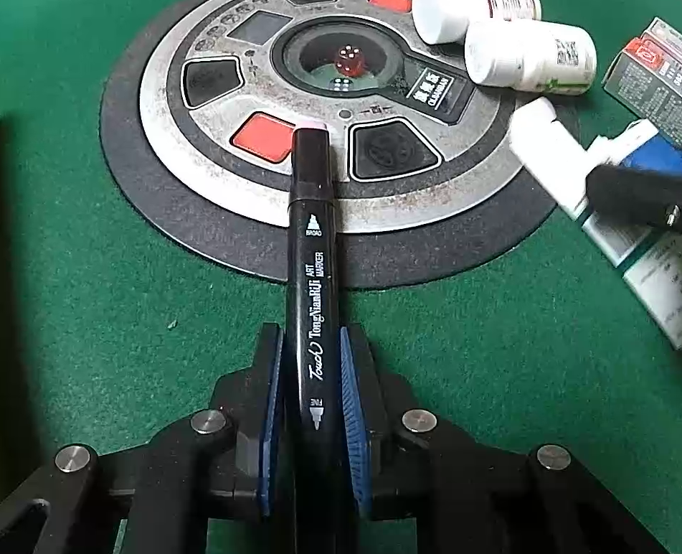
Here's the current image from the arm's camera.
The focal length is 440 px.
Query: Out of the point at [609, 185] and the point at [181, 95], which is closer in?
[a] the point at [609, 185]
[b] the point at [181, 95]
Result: a
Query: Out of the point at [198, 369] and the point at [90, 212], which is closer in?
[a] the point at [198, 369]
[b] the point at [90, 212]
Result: a
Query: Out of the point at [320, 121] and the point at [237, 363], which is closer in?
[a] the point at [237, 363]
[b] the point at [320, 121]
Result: a
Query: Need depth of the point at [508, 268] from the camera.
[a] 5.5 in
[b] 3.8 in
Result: a
